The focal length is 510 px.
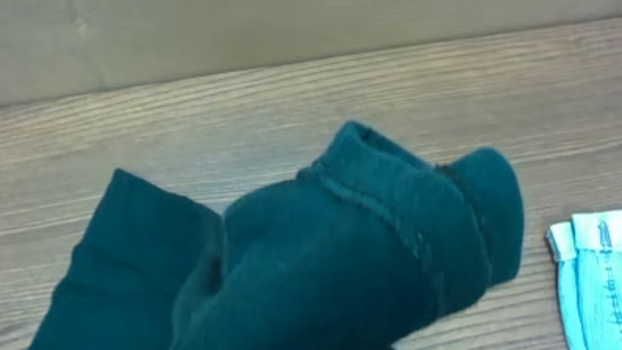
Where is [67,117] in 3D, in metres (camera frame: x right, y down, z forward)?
(-0.279, -0.066, 0.558)

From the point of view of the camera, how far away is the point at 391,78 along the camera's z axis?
0.597 m

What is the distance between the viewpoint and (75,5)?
0.465m

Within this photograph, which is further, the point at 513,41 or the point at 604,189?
the point at 513,41

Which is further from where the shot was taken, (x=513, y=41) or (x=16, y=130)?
(x=513, y=41)

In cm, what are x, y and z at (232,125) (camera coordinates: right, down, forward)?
(-8.9, -5.5, 56.3)

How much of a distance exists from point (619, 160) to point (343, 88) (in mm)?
303

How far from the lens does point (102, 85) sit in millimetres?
570

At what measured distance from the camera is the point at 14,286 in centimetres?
47.7

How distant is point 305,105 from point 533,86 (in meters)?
0.260

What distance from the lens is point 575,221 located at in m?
0.510

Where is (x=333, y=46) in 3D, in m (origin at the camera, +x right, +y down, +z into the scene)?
(0.025, -0.149, 0.594)

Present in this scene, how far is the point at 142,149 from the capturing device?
1.791 ft

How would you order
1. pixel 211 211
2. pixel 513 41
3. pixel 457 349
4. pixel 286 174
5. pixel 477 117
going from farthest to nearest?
pixel 513 41 → pixel 477 117 → pixel 286 174 → pixel 211 211 → pixel 457 349

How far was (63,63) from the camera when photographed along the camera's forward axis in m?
0.526

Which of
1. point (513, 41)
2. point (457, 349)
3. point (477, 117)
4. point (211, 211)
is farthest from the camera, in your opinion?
point (513, 41)

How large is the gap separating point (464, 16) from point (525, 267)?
0.942 ft

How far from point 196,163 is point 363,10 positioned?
24.3 cm

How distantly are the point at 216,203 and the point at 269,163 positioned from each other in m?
0.072

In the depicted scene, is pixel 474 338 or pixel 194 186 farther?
pixel 194 186

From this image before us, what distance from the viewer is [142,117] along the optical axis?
56.2 cm

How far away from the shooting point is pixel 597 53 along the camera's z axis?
62.4 cm

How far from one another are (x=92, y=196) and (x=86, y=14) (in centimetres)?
18.4
